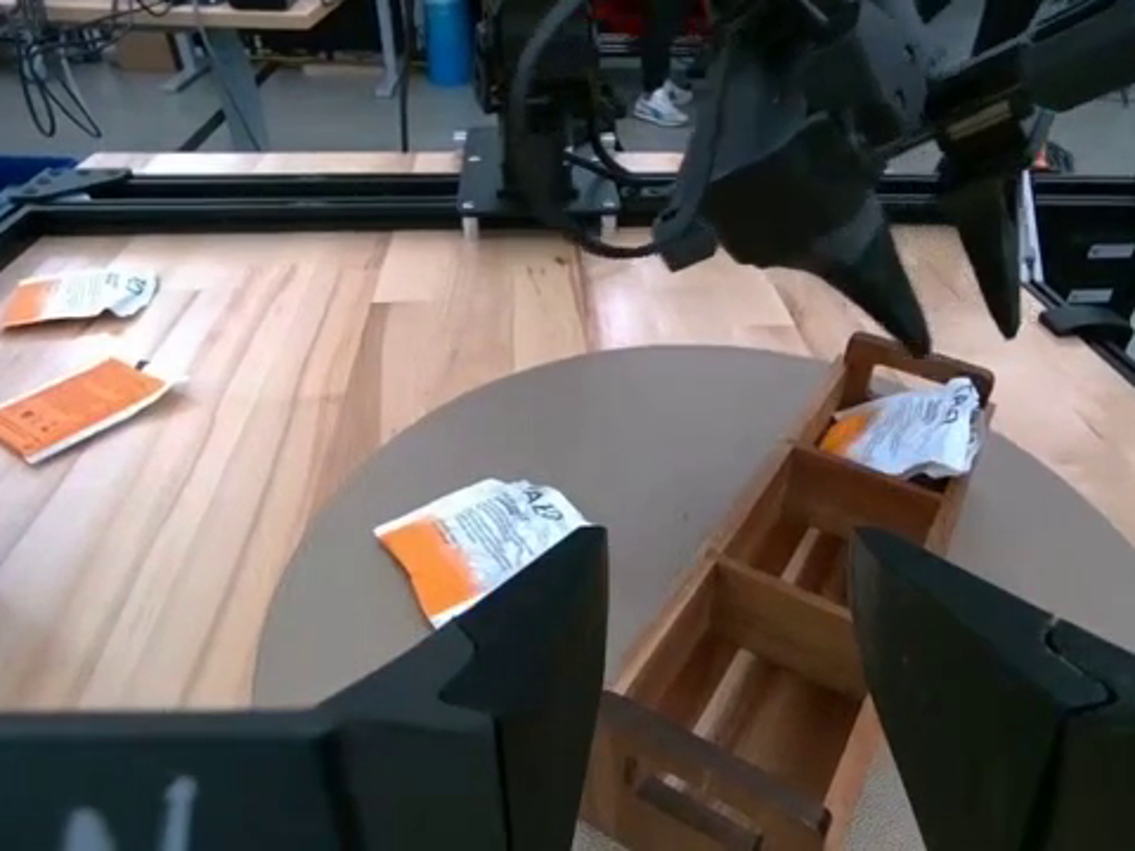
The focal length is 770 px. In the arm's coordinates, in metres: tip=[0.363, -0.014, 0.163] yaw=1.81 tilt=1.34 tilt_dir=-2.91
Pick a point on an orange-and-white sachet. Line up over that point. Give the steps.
Orange-and-white sachet: pixel (481, 530)
Spot straight below the gripper: below the image
Error right in the image ≈ -0.085 m
Error up in the image ≈ 0.175 m
Image right, in the arm's axes = (cos(yaw), sin(yaw)) = (cos(1.81), sin(1.81)) = (-0.237, 0.972)
Image up, in the arm's axes = (-sin(yaw), cos(yaw)) = (-0.972, -0.237)
Move = error right * image right + error up * image up = -0.085 * (-0.237, 0.972) + 0.175 * (-0.972, -0.237) = (-0.150, -0.124) m
Target = tip + move = (0.363, -0.014) + (-0.150, -0.124) = (0.213, -0.138) m
Distance to move = sqrt((-0.150)^2 + (-0.124)^2) = 0.195 m
Lined up already (within 0.02 m)? 0.195 >= 0.02, so no
